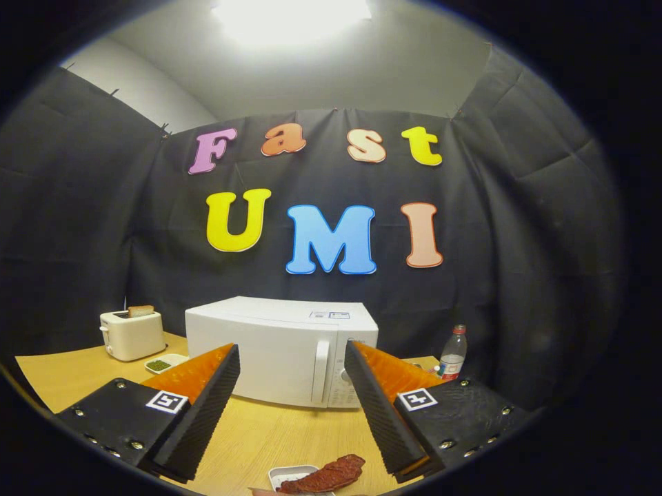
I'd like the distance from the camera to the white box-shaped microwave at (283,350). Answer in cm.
36.7
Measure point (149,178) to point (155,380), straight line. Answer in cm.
137.2
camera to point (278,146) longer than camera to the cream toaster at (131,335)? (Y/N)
Y
